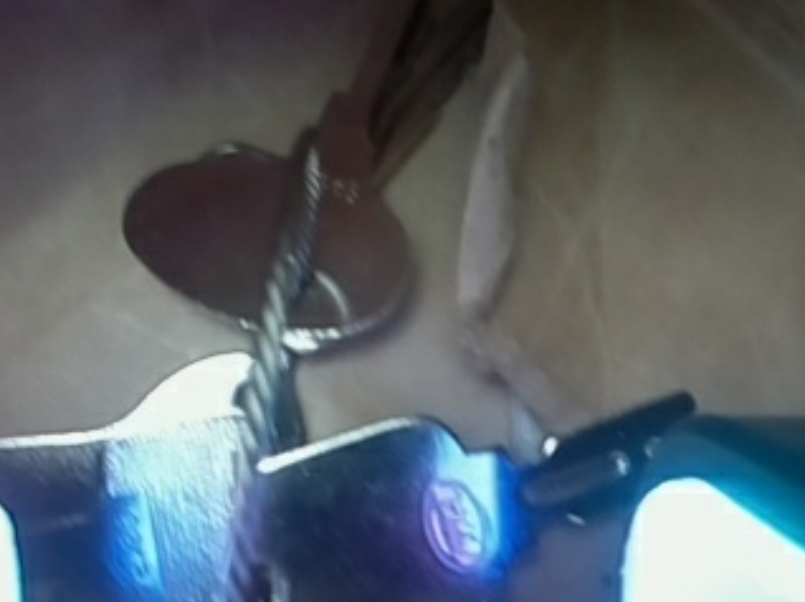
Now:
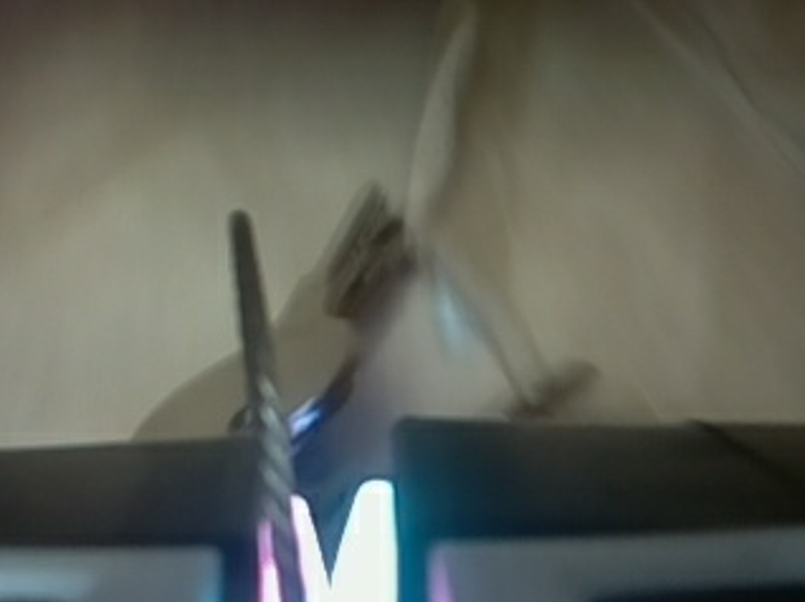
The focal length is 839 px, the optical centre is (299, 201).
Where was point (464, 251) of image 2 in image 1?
[534, 354]
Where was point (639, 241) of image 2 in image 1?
[757, 328]
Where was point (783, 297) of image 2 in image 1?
out of view
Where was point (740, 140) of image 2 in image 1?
out of view
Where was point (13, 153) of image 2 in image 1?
out of view
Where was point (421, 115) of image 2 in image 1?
[466, 179]
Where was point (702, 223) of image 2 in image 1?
out of view
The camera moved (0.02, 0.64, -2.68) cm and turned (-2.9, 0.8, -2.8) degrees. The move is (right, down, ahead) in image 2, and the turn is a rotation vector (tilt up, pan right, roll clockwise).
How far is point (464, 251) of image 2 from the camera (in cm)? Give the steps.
Same point in image 1: (534, 354)
Lens distortion: small
With the camera's turn undone = (534, 354) rotated by (2.9, -0.8, 2.8) degrees = (513, 321)
Disparity in y = 321 - 251 = 70 px
Pixels from centre = 321 - 201 = 120 px
Depth = (focal length * move down - pixels from centre * move ahead) / disparity = (839 * 0.64 - 120 * (-2.68)) / 70 = (536.96 - (-321.6)) / 70 = 858.56 / 70 = 12.3 cm
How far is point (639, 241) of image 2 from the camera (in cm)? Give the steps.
Same point in image 1: (757, 328)
Lens distortion: too large to triangulate
Depth by eye: about 12.0 cm
